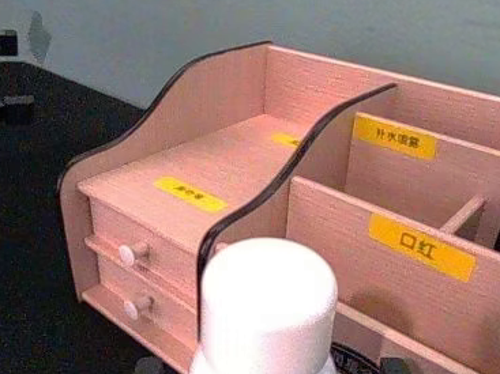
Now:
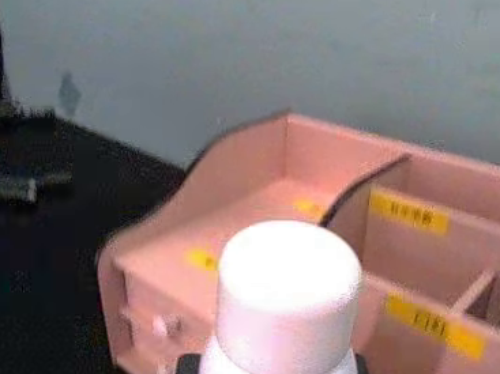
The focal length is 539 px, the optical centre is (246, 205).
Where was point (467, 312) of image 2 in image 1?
[457, 233]
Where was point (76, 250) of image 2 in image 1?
[43, 191]
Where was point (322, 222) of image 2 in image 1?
[302, 143]
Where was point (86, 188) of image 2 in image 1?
[55, 131]
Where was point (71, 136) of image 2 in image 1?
[41, 82]
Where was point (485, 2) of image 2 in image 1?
out of view
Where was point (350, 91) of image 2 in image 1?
[334, 24]
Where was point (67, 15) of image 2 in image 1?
out of view
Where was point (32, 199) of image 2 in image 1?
out of view
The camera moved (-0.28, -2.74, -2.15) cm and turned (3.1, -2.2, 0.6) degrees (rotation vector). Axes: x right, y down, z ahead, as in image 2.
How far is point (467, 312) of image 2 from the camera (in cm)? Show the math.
In image 1: (457, 233)
Lens distortion: small
Corrected for the turn = (457, 233) rotated by (-3.1, 2.2, -0.6) degrees = (483, 261)
Parallax in y = 261 - 312 = -51 px
Pixels from centre = 261 - 205 = 56 px
Depth = (focal length · move down - pixels from centre · move ahead) / parallax = (539 · (-2.74) - 56 · (-2.15)) / (-51) = (-1476.86 - (-120.4)) / (-51) = -1356.46 / (-51) = 26.6 cm
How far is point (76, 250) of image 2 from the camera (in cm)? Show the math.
In image 1: (43, 191)
Lens distortion: small
Corrected for the turn = (43, 191) rotated by (-3.1, 2.2, -0.6) degrees = (66, 222)
Parallax in y = 222 - 250 = -28 px
Pixels from centre = 222 - 205 = 17 px
Depth = (focal length · move down - pixels from centre · move ahead) / parallax = (539 · (-2.74) - 17 · (-2.15)) / (-28) = (-1476.86 - (-36.55)) / (-28) = -1440.31 / (-28) = 51.4 cm
